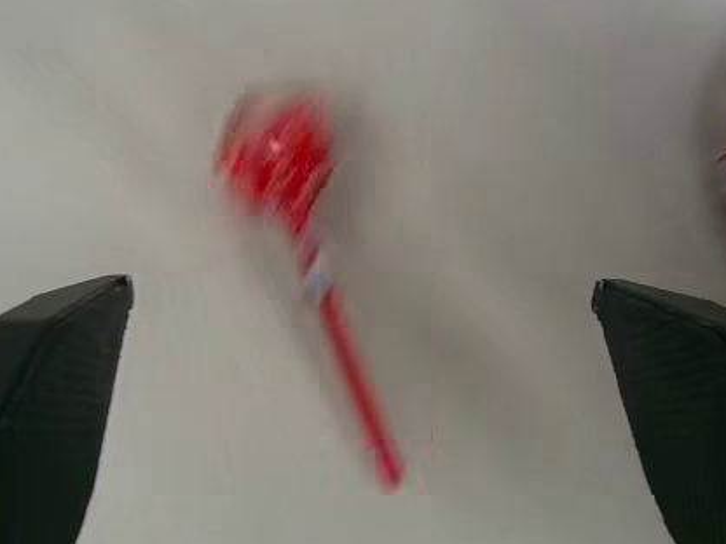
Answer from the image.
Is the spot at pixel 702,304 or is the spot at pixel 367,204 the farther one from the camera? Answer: It's the spot at pixel 367,204.
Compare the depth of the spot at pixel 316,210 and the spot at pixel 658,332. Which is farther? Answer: The more distant is the spot at pixel 316,210.
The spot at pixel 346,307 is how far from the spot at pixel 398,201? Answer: Around 3 centimetres.
